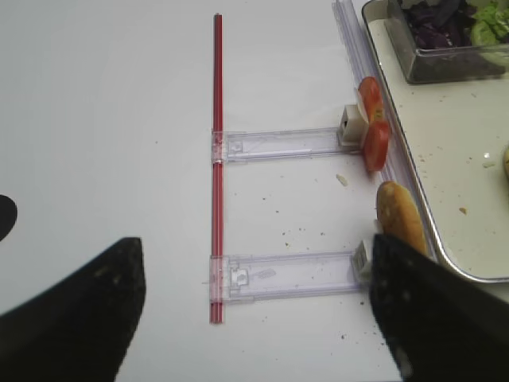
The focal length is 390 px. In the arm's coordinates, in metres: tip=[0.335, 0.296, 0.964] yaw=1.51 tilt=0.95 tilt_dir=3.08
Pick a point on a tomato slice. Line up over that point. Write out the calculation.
Tomato slice: at (375, 149)
Spot straight below the gripper: (258, 360)
Gap right in the picture ≈ 0.106 m
Gap up in the picture ≈ 0.161 m
Picture right, in the arm's axes = (cos(yaw), sin(yaw)) = (cos(1.51), sin(1.51)) = (0.061, 0.998)
Picture up, in the arm's axes = (-sin(yaw), cos(yaw)) = (-0.998, 0.061)
Move = gap right × picture right + gap up × picture up = 0.106 × (0.061, 0.998) + 0.161 × (-0.998, 0.061) = (-0.154, 0.116) m
Goal = tip + move = (0.335, 0.296) + (-0.154, 0.116) = (0.181, 0.412) m
Length of the move = √((-0.154)² + 0.116²) = 0.193 m
Lined up already (within 0.02 m)? 0.193 ≥ 0.02, so no
